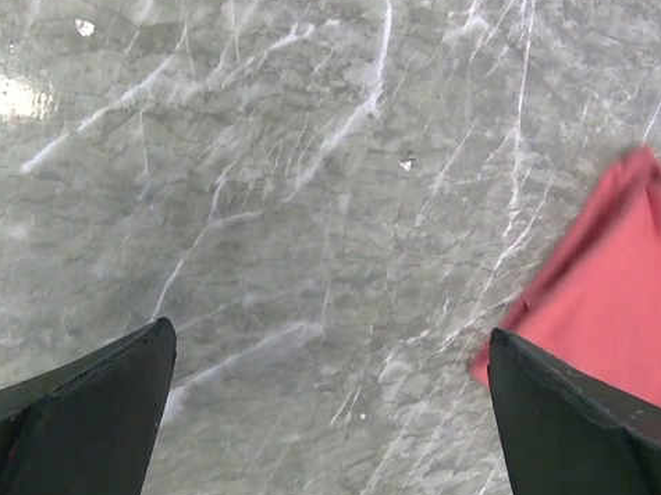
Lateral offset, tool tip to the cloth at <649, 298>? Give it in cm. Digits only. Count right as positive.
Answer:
25.0
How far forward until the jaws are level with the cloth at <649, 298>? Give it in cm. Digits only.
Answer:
19.1
